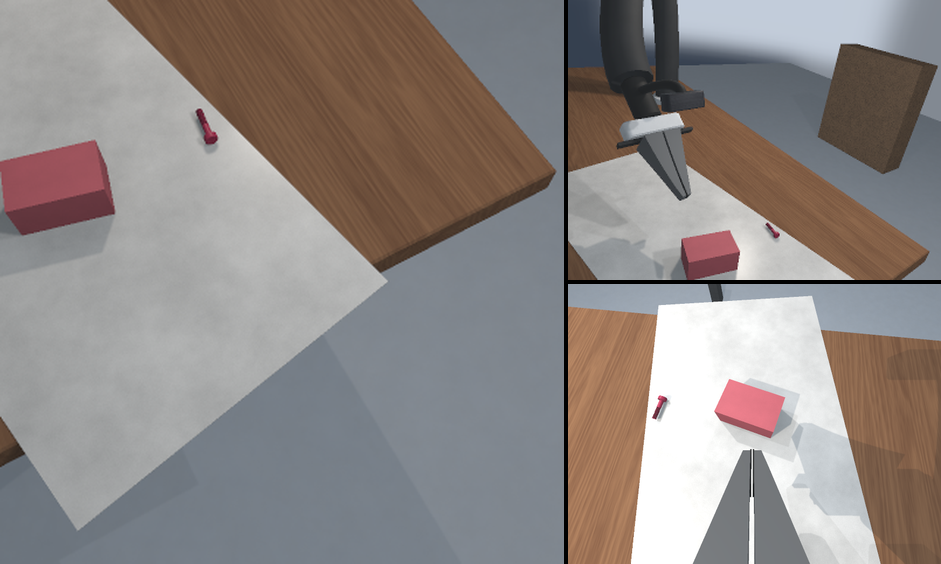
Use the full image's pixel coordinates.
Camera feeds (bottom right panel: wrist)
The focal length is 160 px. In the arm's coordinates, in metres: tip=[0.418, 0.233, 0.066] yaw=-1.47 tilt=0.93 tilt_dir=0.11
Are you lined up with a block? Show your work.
Block: pixel (749, 408)
Going straight down, the gripper lands at: (752, 461)
Error right in the picture ~ -0.004 m
Error up in the picture ~ 0.061 m
Picture right, in the arm's axes = (cos(yaw), sin(yaw)) = (cos(-1.47), sin(-1.47)) = (0.101, -0.995)
Picture up, in the arm's axes = (-sin(yaw), cos(yaw)) = (0.995, 0.101)
Move = error right * picture right + error up * picture up = -0.004 * (0.101, -0.995) + 0.061 * (0.995, 0.101) = (0.060, 0.010) m
Goal = tip + move = (0.418, 0.233) + (0.060, 0.010) = (0.478, 0.243) m
Distance to move = sqrt(0.060**2 + 0.010**2) = 0.061 m
Lined up (within 0.02 m)? 0.061 >= 0.02, so no
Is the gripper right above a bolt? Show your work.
Bolt: pixel (658, 405)
Going straight down, the gripper lands at: (752, 461)
Error right in the picture ~ -0.131 m
Error up in the picture ~ 0.075 m
Picture right, in the arm's axes = (cos(yaw), sin(yaw)) = (cos(-1.47), sin(-1.47)) = (0.101, -0.995)
Picture up, in the arm's axes = (-sin(yaw), cos(yaw)) = (0.995, 0.101)
Move = error right * picture right + error up * picture up = -0.131 * (0.101, -0.995) + 0.075 * (0.995, 0.101) = (0.061, 0.138) m
Goal = tip + move = (0.418, 0.233) + (0.061, 0.138) = (0.479, 0.371) m
Distance to move = sqrt(0.061**2 + 0.138**2) = 0.151 m
Lined up (within 0.02 m)? 0.151 >= 0.02, so no
